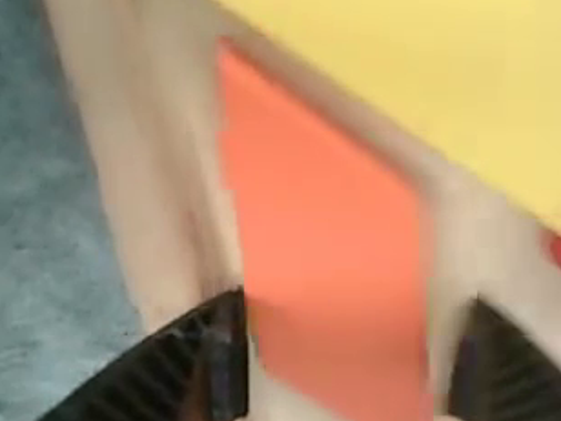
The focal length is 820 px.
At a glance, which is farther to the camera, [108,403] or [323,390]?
[323,390]

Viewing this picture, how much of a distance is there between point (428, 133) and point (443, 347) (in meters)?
0.040

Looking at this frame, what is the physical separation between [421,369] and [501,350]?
0.022m

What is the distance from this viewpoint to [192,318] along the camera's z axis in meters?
0.116

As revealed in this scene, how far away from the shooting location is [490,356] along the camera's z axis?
10.9cm

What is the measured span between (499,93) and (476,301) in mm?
34

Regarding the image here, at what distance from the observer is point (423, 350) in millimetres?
129

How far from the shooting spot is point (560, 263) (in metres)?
0.122

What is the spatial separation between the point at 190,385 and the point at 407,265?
0.037 m

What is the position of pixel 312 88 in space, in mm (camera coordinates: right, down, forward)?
(4, -17, 114)

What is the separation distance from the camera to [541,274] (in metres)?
0.128

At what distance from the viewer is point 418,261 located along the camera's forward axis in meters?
0.123

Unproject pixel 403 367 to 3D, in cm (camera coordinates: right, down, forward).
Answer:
(1.9, 2.5, 13.0)

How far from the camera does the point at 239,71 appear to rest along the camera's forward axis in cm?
11.0

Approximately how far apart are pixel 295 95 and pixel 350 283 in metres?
0.031

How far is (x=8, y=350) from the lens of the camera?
0.439ft

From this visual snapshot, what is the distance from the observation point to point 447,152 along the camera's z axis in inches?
4.43

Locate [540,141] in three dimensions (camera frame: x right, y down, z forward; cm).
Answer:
(3.5, -0.9, 11.1)

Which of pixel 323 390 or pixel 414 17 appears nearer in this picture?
pixel 414 17
